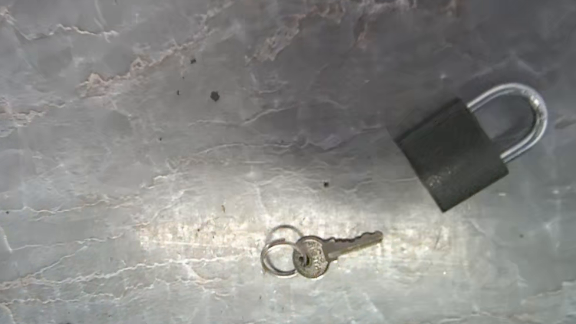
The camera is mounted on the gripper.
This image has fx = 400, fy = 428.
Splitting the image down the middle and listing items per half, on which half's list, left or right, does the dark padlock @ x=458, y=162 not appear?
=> left
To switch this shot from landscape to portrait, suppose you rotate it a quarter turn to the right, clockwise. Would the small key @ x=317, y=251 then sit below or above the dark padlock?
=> above
